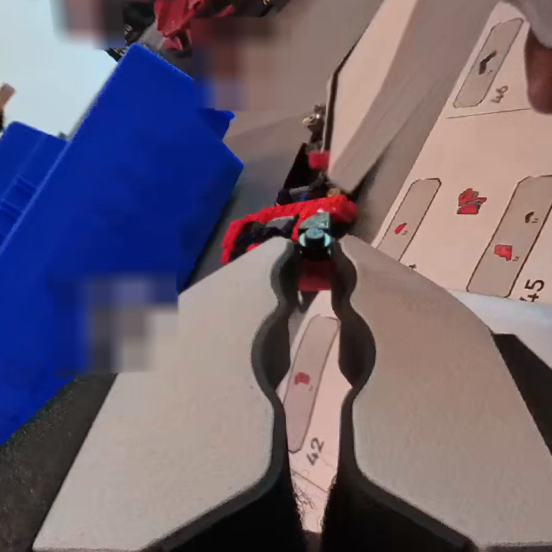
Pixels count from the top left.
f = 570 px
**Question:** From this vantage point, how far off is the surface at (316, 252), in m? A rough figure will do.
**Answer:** Around 0.13 meters.

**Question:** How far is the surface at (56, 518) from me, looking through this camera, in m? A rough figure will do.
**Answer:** Around 0.07 meters.

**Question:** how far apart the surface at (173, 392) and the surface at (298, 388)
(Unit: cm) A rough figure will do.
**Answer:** Around 14 centimeters.

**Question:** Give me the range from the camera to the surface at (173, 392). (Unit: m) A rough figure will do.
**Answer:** Around 0.09 meters.

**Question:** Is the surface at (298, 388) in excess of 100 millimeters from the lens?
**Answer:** Yes.

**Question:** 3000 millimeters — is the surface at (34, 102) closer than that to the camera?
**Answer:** No.

